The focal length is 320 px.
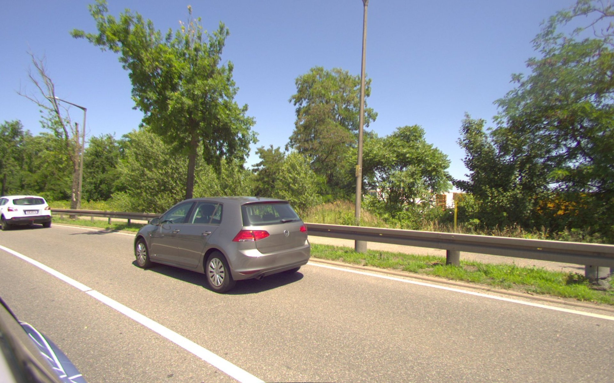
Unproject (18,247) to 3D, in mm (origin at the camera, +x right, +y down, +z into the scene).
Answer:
(-8710, 1704, 9788)

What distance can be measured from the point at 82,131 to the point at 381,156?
868 inches

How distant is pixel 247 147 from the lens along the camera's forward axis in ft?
41.9

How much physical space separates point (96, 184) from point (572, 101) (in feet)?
155

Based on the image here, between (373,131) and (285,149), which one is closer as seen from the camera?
(285,149)

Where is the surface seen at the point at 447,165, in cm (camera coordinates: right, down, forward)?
(715, -118, 1567)

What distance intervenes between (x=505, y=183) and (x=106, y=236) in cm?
1362

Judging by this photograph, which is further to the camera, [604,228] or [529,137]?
[529,137]

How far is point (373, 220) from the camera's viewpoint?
12510mm

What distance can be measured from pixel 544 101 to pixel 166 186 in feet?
69.2

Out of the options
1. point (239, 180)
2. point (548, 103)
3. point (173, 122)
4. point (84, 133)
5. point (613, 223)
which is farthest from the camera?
point (84, 133)

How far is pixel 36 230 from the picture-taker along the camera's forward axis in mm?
14995

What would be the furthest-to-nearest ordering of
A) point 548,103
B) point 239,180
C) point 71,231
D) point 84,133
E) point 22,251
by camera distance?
point 84,133 > point 239,180 > point 71,231 > point 22,251 > point 548,103

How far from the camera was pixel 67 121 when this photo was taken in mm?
22854

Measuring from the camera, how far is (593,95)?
8874 mm

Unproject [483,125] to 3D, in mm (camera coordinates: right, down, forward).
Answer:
(5391, -1879, 9505)

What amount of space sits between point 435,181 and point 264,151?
12.9 m

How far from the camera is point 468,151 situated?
10443 millimetres

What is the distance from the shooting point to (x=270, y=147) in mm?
26081

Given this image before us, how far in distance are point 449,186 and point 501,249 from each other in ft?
44.8

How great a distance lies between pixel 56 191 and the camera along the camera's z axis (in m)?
47.5

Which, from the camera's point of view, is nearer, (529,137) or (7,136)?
(529,137)

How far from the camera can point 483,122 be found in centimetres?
955
